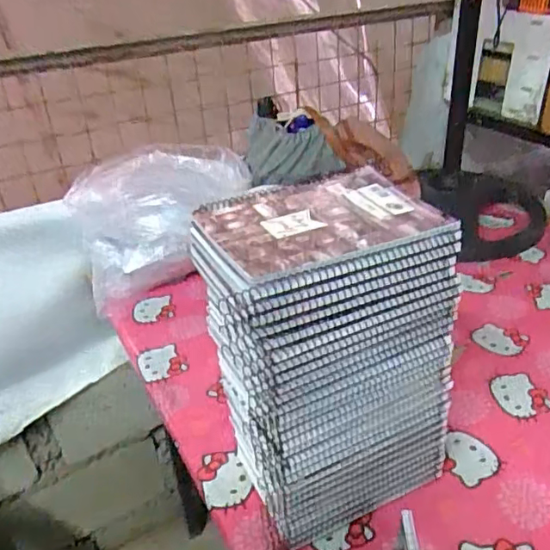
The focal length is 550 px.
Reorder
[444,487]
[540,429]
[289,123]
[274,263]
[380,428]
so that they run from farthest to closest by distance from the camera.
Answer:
[289,123], [540,429], [444,487], [380,428], [274,263]

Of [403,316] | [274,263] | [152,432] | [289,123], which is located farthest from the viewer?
[152,432]

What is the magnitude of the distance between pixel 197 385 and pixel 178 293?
0.237 metres

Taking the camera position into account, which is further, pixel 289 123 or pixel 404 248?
pixel 289 123

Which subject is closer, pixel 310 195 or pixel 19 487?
pixel 310 195

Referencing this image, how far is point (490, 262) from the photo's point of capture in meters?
1.004

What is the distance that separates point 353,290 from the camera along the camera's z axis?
0.446 meters

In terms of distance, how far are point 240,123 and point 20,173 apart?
0.406 metres

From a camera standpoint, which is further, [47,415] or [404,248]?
[47,415]

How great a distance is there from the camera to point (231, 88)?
3.463 feet

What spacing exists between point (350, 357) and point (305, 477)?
0.137 meters

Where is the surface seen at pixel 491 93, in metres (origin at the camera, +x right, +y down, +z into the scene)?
(0.515, -0.430, 1.292)

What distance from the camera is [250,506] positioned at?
614 mm

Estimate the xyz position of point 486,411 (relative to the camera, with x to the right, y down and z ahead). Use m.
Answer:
(0.280, 0.181, 0.710)

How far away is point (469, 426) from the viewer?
2.269 ft

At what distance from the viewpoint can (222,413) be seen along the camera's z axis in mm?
750

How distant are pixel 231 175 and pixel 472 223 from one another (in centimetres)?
51.5

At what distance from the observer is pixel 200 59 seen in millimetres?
1021

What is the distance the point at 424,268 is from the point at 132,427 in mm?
936

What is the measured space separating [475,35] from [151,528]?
1.304 metres

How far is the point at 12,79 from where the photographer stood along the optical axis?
866 mm

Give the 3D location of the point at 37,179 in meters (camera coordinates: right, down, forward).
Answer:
(-0.404, -0.162, 0.977)

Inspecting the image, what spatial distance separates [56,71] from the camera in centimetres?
88.3
